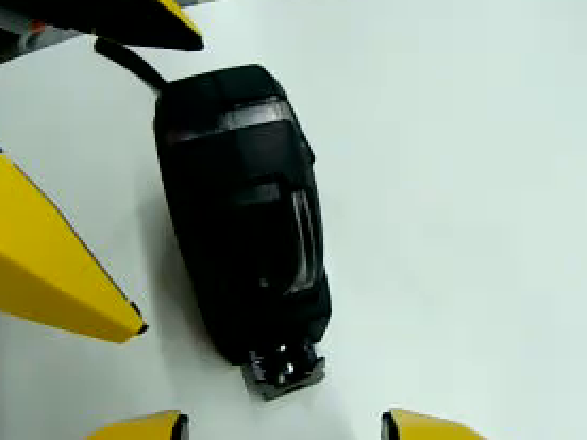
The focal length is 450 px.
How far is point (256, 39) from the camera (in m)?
0.310
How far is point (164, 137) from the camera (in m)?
0.131
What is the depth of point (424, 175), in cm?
22.6
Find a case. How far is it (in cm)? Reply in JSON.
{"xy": [243, 222], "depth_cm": 12.8}
